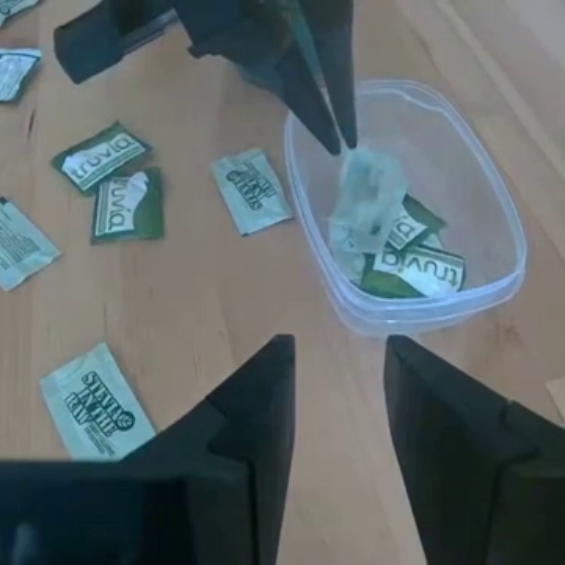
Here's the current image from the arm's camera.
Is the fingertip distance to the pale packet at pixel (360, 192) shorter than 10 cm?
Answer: no
